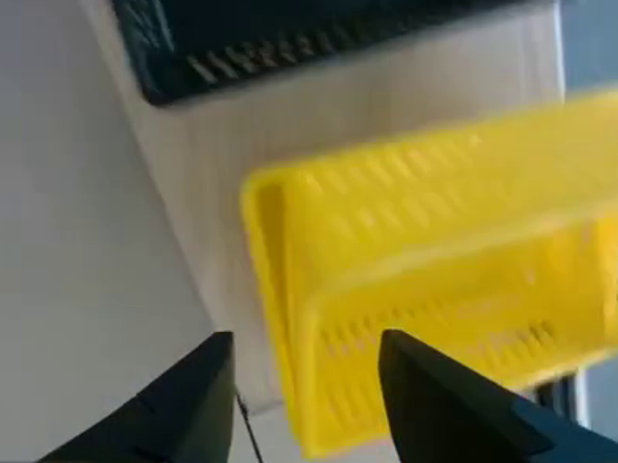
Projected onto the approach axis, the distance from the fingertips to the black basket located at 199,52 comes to 73mm.
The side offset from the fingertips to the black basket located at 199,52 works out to 33mm left.
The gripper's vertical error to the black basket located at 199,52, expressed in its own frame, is 65mm up.
